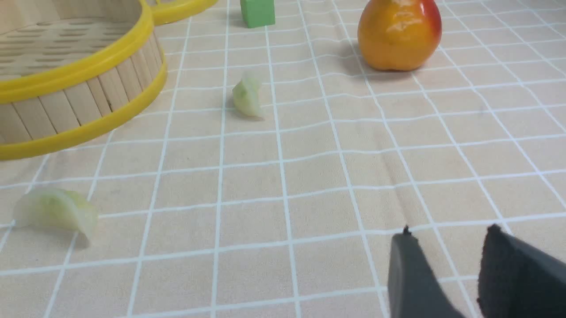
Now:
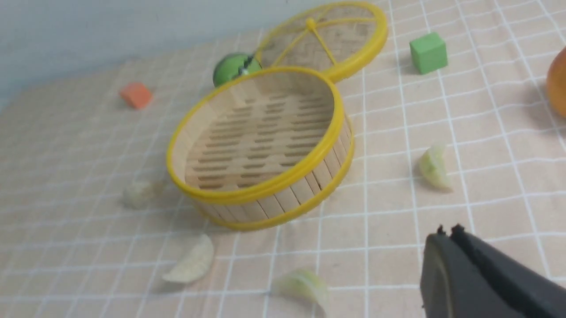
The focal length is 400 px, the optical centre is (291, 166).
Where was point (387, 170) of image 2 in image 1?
[198, 101]
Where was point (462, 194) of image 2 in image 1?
[273, 123]
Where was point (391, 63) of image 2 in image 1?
[221, 16]
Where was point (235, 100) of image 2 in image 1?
[23, 20]
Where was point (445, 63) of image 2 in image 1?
[273, 22]
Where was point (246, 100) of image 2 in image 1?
[39, 23]
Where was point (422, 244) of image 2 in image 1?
[224, 166]
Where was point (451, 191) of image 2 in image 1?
[262, 119]
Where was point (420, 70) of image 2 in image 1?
[247, 24]
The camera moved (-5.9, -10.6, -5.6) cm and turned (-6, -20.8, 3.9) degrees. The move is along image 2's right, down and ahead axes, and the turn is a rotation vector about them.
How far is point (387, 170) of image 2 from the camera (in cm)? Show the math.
Match in image 1: (198, 101)
Lens distortion: small
Corrected for the turn = (198, 101) rotated by (6, 20.8, -3.9) degrees = (339, 60)
Parallax in y = 60 − 170 = -110 px
Pixels from centre = 60 − 166 = -106 px
Depth = (focal length × move down − pixels from centre × move ahead) / parallax = (400 × (-10.6) − (-106) × (-5.6)) / (-110) = (-4240 − 593.6) / (-110) = -4833.6 / (-110) = 43.9 cm
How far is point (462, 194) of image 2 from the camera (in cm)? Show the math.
Match in image 1: (273, 123)
Lens distortion: small
Corrected for the turn = (273, 123) rotated by (6, 20.8, -3.9) degrees = (419, 72)
Parallax in y = 72 − 194 = -122 px
Pixels from centre = 72 − 166 = -94 px
Depth = (focal length × move down − pixels from centre × move ahead) / parallax = (400 × (-10.6) − (-94) × (-5.6)) / (-122) = (-4240 − 526.4) / (-122) = -4766.4 / (-122) = 39.1 cm
